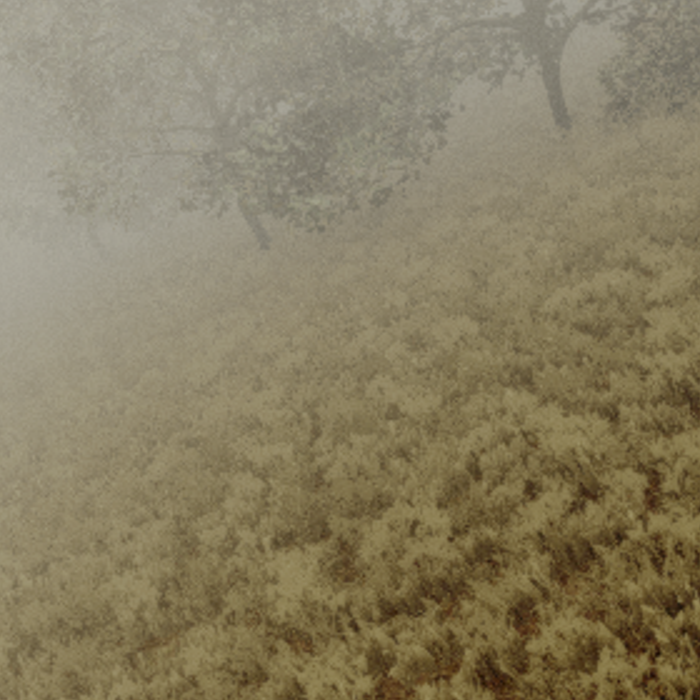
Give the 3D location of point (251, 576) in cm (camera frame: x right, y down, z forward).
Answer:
(-98, 211, 762)

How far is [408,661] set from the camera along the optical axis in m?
6.37

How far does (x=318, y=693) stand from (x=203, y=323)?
12.4 metres

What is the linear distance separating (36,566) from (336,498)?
14.6 ft

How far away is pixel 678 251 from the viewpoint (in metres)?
11.5

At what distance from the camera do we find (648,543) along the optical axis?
6.31 m

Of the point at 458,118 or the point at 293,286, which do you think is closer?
the point at 293,286

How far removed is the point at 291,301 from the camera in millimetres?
17085

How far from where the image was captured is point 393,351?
475 inches

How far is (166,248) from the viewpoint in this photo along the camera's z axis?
104 feet

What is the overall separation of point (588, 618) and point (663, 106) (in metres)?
15.1

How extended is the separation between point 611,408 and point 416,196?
13.0 metres

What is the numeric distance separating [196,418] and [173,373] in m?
3.47

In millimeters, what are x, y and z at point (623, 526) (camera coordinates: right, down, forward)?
(2103, 1376, 6923)

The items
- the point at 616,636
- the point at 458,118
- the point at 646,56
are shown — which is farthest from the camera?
the point at 458,118

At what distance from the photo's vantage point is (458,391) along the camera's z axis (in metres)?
10.3

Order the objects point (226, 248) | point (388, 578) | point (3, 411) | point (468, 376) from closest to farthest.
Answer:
1. point (388, 578)
2. point (468, 376)
3. point (3, 411)
4. point (226, 248)

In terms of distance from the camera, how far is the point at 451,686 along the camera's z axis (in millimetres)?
6249

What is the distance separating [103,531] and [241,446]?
6.89 ft

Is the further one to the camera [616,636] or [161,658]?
[161,658]

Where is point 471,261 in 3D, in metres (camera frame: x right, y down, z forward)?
(1.87, -1.49, 13.52)

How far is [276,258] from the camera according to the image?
71.4 feet

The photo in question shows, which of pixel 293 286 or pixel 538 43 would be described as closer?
pixel 293 286
